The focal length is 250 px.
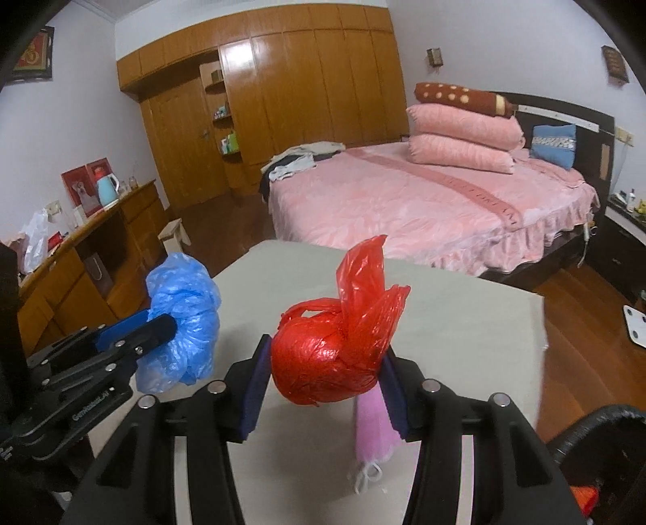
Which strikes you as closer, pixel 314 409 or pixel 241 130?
pixel 314 409

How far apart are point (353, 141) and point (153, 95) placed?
2994 millimetres

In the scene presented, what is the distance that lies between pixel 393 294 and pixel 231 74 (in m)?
3.22

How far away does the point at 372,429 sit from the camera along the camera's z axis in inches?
7.62

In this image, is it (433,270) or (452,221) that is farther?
(452,221)

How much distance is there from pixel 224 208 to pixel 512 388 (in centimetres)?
307.4

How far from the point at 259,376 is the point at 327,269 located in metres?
0.36

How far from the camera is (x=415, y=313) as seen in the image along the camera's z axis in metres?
0.32

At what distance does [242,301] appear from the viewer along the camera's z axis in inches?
16.05

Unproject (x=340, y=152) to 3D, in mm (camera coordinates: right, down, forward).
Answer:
(129, -949, 1749)

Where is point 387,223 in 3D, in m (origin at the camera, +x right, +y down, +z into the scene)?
(0.177, -0.144, 0.657)

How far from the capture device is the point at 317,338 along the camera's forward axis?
0.345 ft

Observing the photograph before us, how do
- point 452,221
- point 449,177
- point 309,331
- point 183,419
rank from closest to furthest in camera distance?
point 183,419
point 309,331
point 452,221
point 449,177

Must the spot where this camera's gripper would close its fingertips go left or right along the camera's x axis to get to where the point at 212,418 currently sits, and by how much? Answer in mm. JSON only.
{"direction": "left", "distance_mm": 34}

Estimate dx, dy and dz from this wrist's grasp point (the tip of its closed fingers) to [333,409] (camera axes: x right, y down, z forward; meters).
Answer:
(0.010, 0.104, 0.105)

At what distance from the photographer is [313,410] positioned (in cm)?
23.6

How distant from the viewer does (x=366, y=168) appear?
119.8 centimetres

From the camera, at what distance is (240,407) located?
7.0 centimetres

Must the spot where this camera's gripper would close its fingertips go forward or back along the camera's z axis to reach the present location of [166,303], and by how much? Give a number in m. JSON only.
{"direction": "forward", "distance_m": 0.026}

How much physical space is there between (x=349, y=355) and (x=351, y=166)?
4.398 feet

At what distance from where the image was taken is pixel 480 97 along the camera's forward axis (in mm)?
802

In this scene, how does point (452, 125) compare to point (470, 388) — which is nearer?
point (470, 388)

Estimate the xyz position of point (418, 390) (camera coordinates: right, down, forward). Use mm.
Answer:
(33, 39, 74)

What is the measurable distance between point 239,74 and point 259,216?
5.973 feet

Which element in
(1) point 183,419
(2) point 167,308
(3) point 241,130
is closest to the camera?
(1) point 183,419

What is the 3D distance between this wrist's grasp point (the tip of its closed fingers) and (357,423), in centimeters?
13.4

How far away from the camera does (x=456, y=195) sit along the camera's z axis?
773 mm
